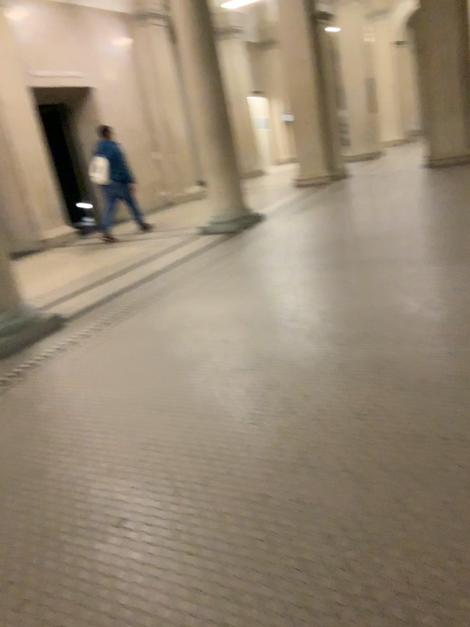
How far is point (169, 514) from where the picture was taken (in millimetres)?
1842

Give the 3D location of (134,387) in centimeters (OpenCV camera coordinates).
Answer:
(-55, 45, 289)

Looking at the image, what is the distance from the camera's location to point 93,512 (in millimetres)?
1935

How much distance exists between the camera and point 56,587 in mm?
1622

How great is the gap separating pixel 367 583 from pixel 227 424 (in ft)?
3.38

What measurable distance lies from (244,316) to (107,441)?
5.00 ft

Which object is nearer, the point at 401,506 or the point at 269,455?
the point at 401,506

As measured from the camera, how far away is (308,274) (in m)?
4.32

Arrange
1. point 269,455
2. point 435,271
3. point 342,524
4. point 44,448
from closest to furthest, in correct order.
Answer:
point 342,524 → point 269,455 → point 44,448 → point 435,271

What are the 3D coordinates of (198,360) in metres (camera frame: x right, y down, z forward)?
(-0.21, 0.32, 3.08)

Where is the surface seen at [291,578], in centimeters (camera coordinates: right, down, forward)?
(17, 78, 150)

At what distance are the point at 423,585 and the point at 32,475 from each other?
5.34 ft

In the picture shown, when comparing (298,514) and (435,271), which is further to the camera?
(435,271)

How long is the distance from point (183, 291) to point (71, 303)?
1.05 m

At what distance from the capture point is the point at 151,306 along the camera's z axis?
14.0 feet

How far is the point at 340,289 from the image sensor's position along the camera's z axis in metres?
3.83

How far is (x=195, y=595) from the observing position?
1.50 m

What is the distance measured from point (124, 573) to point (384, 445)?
1.03 metres

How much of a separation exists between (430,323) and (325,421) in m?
1.09

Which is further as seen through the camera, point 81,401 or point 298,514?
point 81,401

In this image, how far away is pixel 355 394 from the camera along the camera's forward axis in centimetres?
238

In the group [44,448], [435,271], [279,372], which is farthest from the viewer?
[435,271]

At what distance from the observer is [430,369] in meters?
2.44
